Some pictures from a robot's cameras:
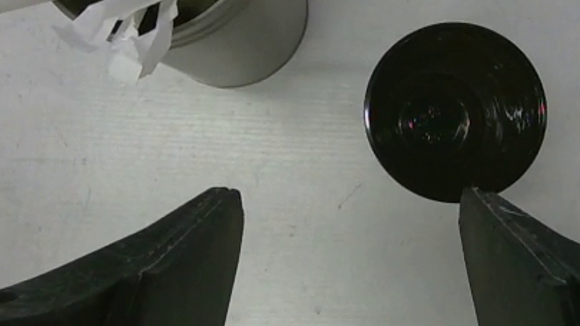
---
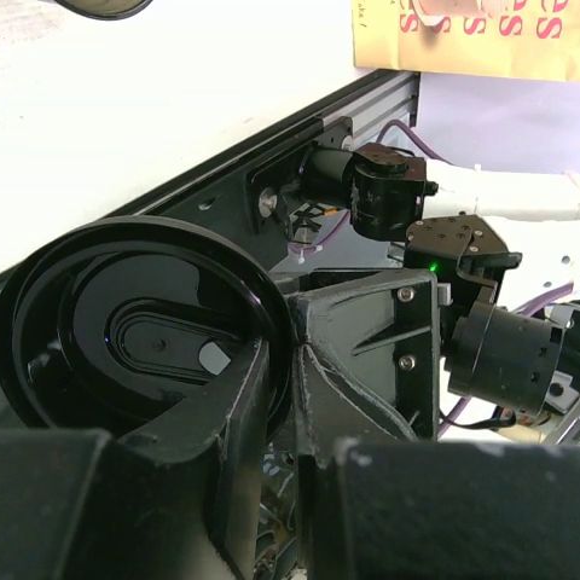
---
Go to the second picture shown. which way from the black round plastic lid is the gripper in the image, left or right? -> right
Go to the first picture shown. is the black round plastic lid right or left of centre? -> right
